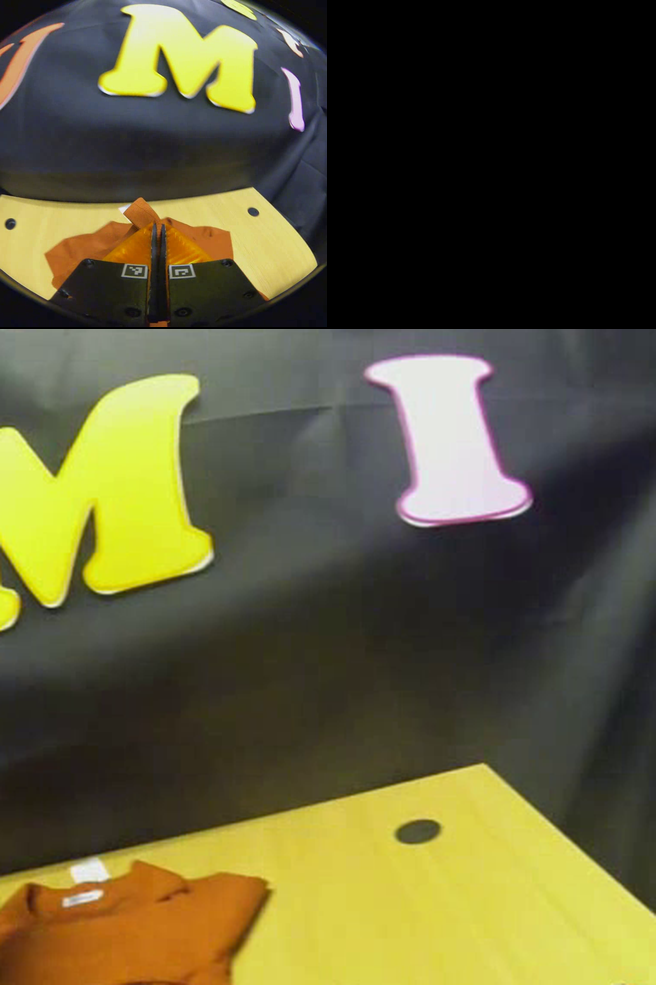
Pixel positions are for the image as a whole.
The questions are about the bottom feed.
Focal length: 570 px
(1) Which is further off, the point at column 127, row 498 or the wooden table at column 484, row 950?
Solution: The point at column 127, row 498
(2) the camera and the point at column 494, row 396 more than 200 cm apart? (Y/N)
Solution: N
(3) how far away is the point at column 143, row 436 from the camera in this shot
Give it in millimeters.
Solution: About 657 mm
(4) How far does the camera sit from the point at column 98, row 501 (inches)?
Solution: About 25.8 in
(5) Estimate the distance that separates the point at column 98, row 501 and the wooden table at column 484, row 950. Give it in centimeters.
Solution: About 72.9 cm
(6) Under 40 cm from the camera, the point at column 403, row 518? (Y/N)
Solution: N
